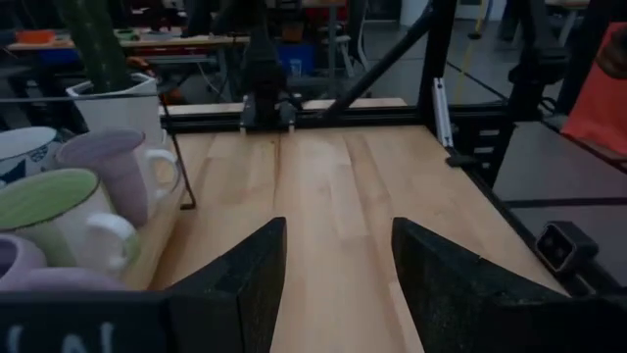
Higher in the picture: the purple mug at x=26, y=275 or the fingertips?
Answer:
the fingertips
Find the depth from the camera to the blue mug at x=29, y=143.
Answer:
33.8 cm
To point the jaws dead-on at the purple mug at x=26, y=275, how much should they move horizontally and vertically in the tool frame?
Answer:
18.9 cm to the left, 6.7 cm down
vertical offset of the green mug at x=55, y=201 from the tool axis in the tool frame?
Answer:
6.2 cm down
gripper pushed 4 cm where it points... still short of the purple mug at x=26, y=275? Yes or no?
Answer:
yes
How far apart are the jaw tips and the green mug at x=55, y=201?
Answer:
30.7 cm
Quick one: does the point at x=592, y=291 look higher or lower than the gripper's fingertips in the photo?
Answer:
lower
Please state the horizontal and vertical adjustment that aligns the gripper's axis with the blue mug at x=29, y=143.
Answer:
31.9 cm to the left, 2.4 cm down
